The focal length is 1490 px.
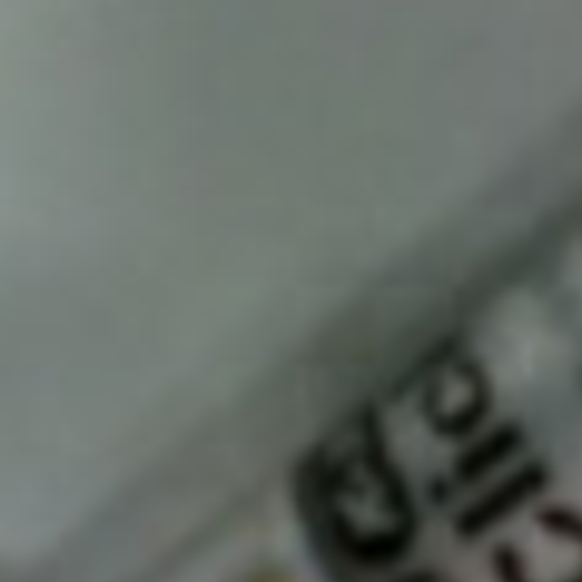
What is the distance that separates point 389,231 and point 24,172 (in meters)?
0.01

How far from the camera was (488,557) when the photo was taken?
4.9cm

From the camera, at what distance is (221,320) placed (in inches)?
2.29

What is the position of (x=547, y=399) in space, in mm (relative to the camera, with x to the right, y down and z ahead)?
(8, 4, 48)

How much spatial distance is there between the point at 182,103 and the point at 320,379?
1.3cm

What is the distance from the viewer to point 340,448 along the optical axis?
0.05 meters

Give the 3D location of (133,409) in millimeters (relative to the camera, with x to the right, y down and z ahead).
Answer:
(-6, 5, 60)

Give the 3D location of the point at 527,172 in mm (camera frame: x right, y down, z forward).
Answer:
(9, -4, 55)

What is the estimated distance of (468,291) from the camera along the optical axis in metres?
0.06

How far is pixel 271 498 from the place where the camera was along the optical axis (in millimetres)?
54

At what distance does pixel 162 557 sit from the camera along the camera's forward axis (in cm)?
6.1

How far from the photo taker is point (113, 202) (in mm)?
56

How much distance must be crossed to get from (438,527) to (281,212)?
0.55 inches

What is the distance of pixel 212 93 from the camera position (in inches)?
2.13

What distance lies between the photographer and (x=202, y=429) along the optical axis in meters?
0.06

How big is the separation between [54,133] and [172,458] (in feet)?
0.05

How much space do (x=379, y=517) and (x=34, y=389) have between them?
0.054 feet
